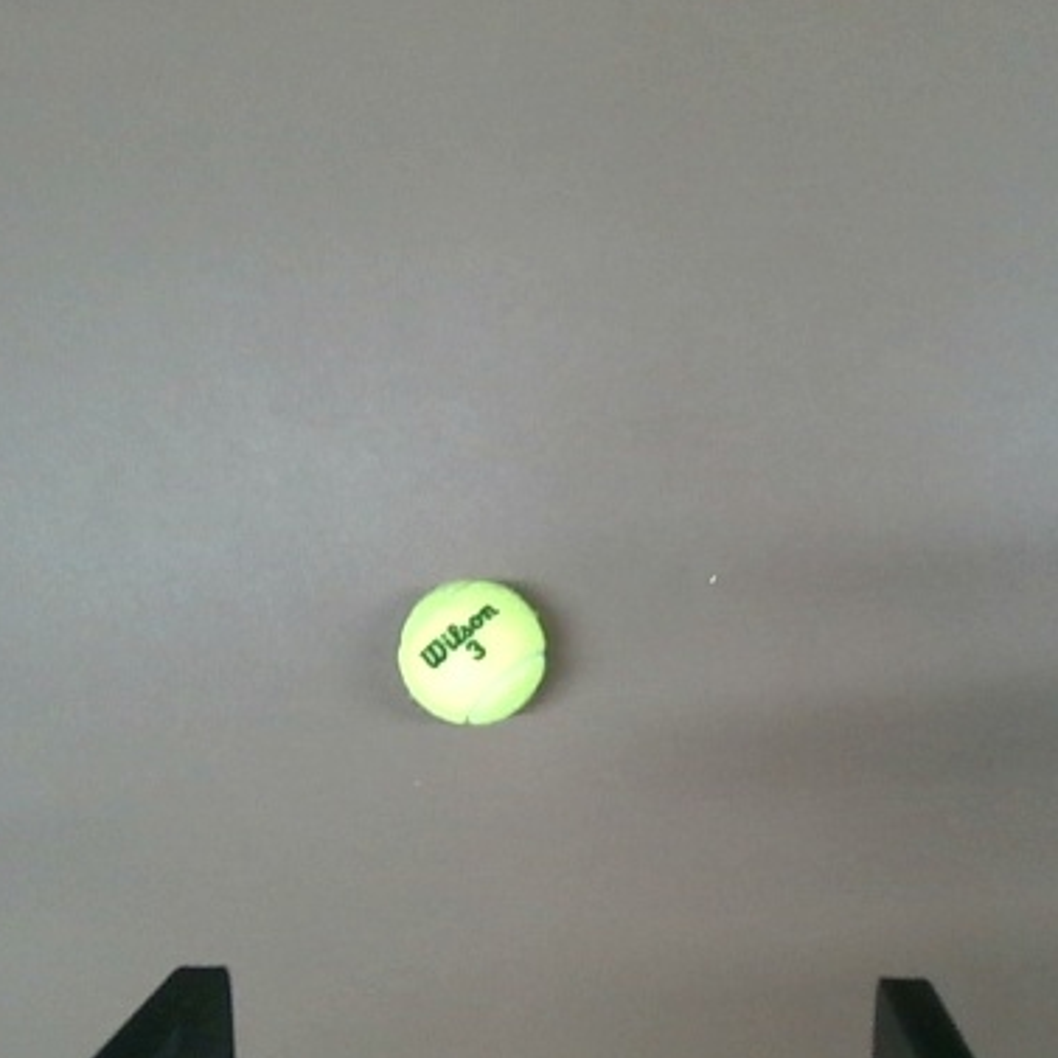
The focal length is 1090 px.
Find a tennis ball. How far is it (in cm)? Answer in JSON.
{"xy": [475, 641], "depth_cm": 49.4}
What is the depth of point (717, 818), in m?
0.560
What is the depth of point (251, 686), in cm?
55.2
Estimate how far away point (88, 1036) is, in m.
0.567
